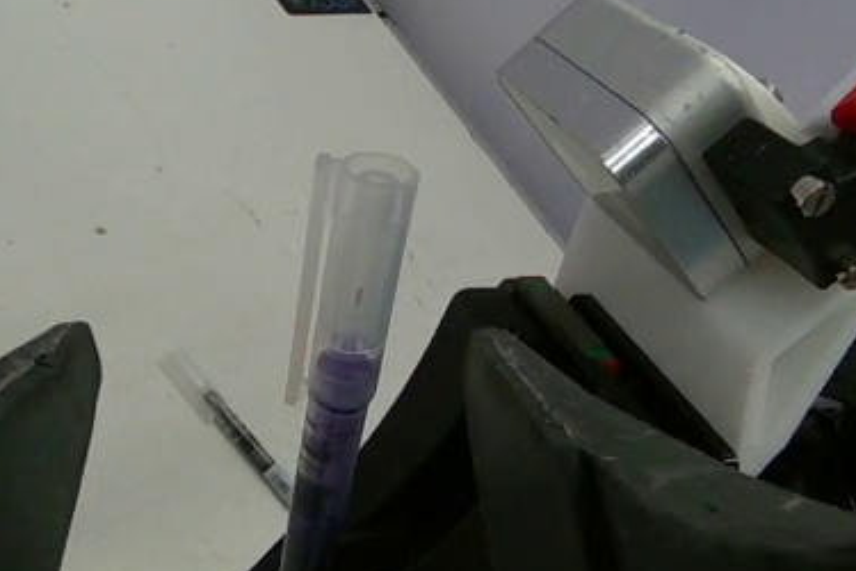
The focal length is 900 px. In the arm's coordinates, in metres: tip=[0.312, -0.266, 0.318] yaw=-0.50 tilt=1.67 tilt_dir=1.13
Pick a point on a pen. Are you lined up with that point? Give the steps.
Pen: at (364, 192)
Spot straight below the gripper: (277, 346)
Error right in the image: about -0.005 m, after correcting for the viewing angle (in raw pixels, the point is right of the landing spot)
Error up in the image: about -0.003 m
Image right, in the arm's axes = (cos(yaw), sin(yaw)) = (cos(-0.50), sin(-0.50)) = (0.878, -0.479)
Image up, in the arm's axes = (-sin(yaw), cos(yaw)) = (0.479, 0.878)
Move = error right * image right + error up * image up = -0.005 * (0.878, -0.479) + (-0.003) * (0.479, 0.878) = (-0.006, 0.000) m
New position = tip + move = (0.312, -0.266) + (-0.006, 0.000) = (0.306, -0.266) m
Length of the move = sqrt((-0.006)^2 + 0.000^2) = 0.006 m
Lined up (within 0.02 m)? 0.006 < 0.02, so yes
